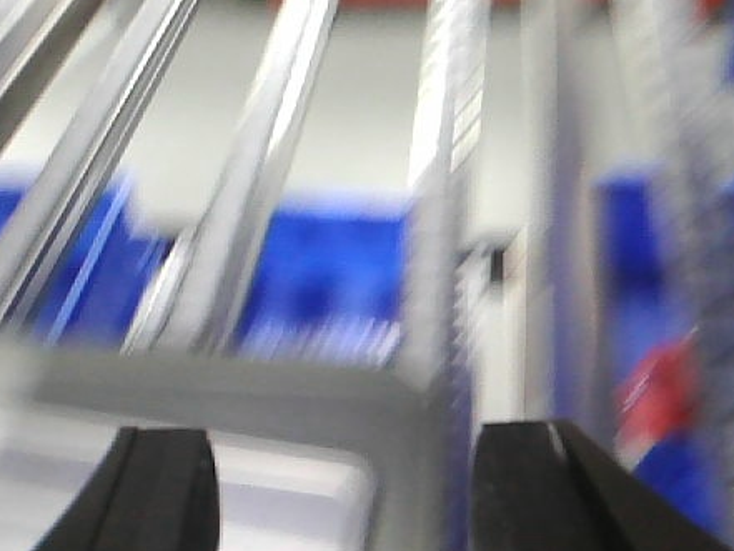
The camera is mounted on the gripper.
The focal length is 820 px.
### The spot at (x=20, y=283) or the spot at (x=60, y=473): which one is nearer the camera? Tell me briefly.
The spot at (x=60, y=473), by the look of it.

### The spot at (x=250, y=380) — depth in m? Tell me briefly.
Close to 0.446 metres.

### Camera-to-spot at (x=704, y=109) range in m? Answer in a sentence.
I'd say 0.580 metres.

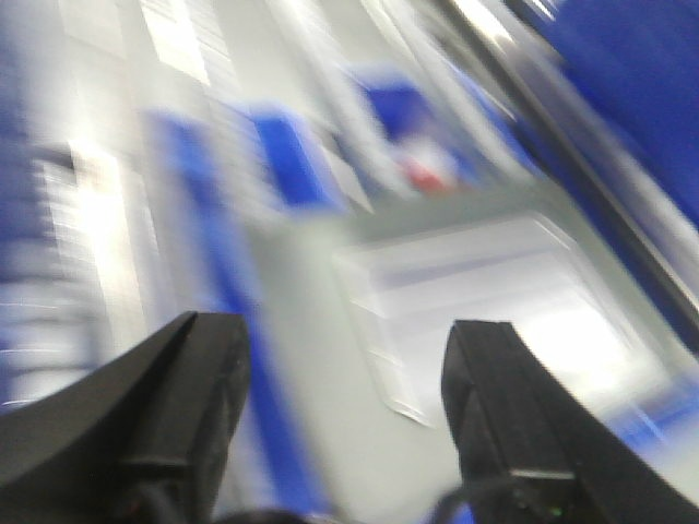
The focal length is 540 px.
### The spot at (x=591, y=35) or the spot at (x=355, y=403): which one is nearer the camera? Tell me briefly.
The spot at (x=355, y=403), by the look of it.

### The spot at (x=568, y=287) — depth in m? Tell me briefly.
Close to 0.524 metres.

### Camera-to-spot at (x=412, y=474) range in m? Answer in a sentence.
I'd say 0.358 metres.

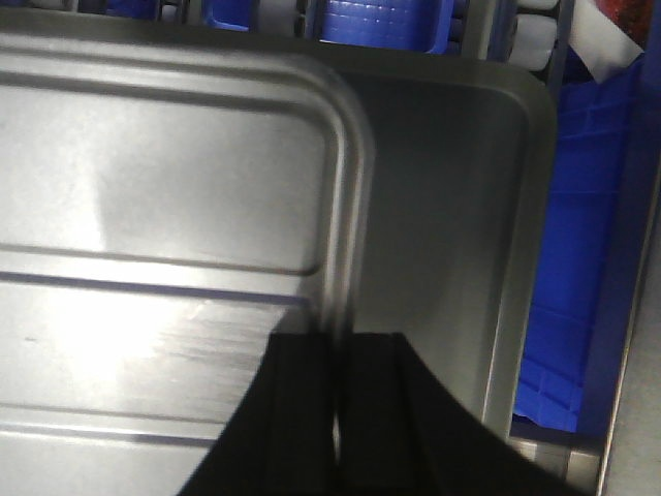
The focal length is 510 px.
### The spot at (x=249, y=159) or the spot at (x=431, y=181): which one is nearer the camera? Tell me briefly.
The spot at (x=249, y=159), by the look of it.

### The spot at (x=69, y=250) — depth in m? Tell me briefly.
Close to 0.127 metres.

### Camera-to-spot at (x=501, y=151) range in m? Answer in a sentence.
I'd say 0.258 metres.

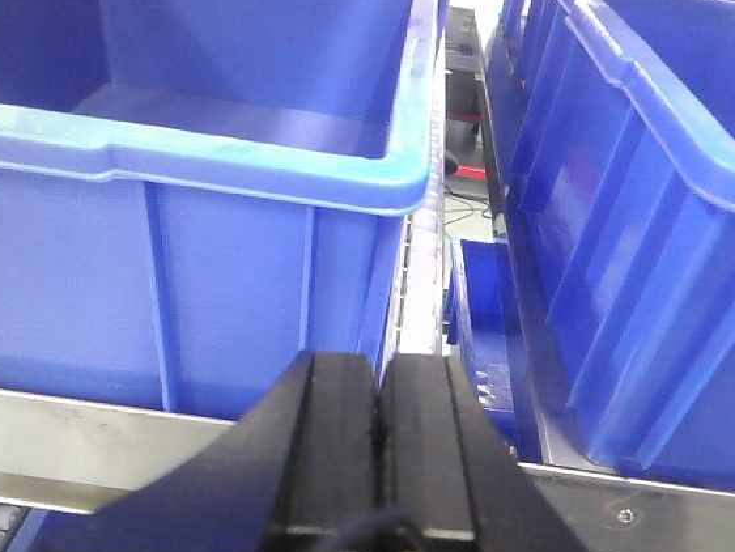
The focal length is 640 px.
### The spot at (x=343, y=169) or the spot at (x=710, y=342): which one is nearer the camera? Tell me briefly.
The spot at (x=343, y=169), by the look of it.

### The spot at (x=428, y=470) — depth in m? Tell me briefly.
Close to 0.084 metres.

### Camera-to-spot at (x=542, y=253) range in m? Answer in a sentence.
I'd say 0.457 metres.

